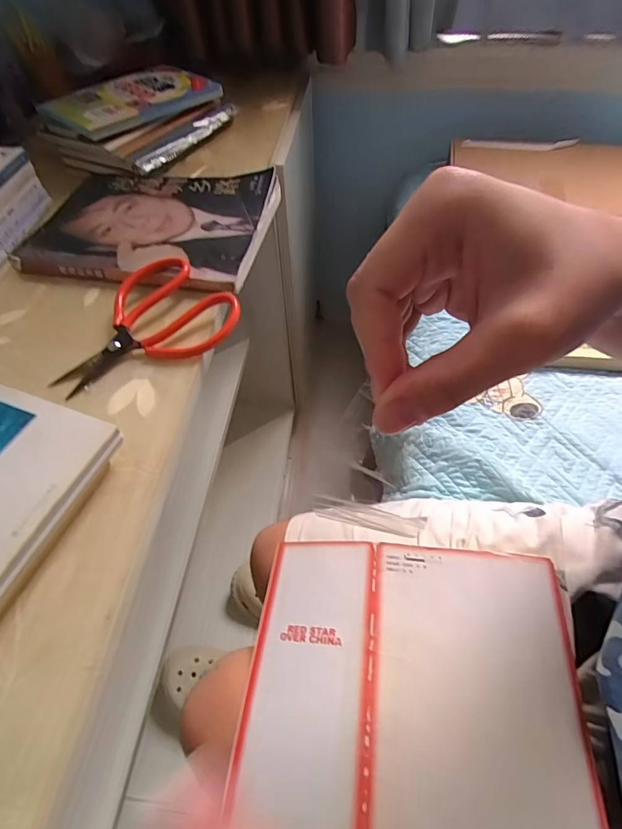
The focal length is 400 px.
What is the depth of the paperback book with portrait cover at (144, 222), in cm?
45.5
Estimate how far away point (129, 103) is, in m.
0.56
